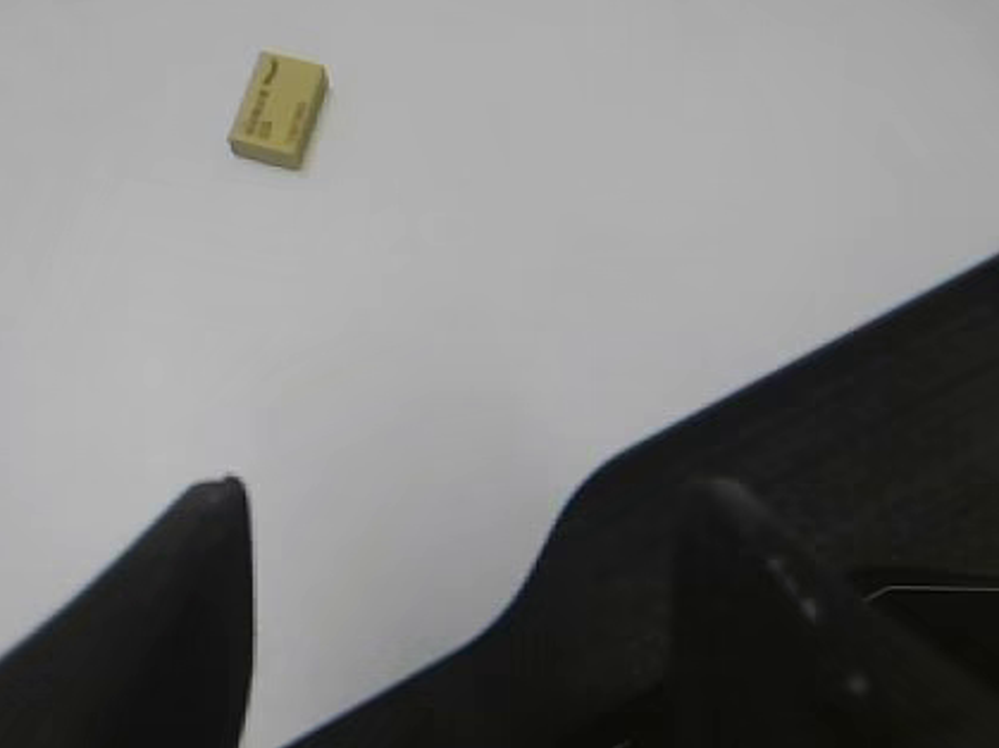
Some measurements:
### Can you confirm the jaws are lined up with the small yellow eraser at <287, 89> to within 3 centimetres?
No

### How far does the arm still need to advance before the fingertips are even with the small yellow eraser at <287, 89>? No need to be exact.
25 centimetres

